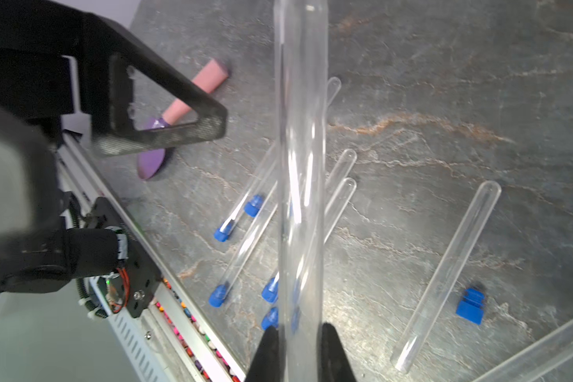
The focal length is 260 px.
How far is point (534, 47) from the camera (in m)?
0.20
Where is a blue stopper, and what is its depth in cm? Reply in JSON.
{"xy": [217, 297], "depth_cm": 28.7}
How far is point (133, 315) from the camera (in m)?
0.35
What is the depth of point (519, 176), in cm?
19.3
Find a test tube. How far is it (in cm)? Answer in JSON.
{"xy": [432, 300], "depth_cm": 20.7}
